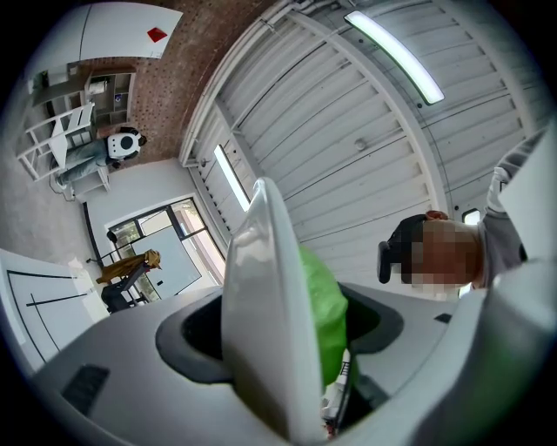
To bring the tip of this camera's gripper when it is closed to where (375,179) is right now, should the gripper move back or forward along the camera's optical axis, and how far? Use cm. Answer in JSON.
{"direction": "forward", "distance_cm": 113.5}

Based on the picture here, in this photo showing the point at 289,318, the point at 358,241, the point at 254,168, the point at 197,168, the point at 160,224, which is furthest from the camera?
the point at 197,168

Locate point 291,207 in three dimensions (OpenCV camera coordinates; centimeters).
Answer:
(16.4, -23.1, 198.9)

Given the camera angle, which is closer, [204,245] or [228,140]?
[228,140]

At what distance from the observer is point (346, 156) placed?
131.5 cm

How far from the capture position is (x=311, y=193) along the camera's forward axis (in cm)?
173.3

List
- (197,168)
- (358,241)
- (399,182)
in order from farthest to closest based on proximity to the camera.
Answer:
1. (197,168)
2. (358,241)
3. (399,182)

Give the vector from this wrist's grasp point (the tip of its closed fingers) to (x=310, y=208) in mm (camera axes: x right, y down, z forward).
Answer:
(414, -255, 1717)

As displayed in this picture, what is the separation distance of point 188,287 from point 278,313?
138.20 inches

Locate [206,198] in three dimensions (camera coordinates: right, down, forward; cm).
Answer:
(-187.4, -63.0, 306.6)

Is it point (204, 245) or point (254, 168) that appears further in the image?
point (204, 245)

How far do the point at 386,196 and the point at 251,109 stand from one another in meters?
2.242

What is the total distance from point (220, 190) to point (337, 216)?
250.9cm

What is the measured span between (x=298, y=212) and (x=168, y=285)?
2.575m

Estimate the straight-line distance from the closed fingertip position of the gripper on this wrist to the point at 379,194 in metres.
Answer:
1.659

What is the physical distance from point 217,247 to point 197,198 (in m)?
1.392

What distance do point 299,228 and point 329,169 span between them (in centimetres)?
97.8

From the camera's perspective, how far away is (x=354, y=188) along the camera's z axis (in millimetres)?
1408

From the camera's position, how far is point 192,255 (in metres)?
2.774

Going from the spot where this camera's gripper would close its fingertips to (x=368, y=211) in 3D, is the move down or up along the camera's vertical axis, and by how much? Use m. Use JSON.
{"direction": "up", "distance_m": 0.194}

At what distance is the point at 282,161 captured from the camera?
69.65 inches

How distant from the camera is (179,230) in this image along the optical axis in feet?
8.883

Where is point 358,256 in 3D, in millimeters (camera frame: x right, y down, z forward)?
(1106, 480, 1688)

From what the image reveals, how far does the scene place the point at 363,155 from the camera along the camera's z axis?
1.216 metres

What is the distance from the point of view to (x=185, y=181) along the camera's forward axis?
9.400 ft

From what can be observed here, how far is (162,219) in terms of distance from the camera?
8.174 feet

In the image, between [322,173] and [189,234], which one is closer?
[322,173]
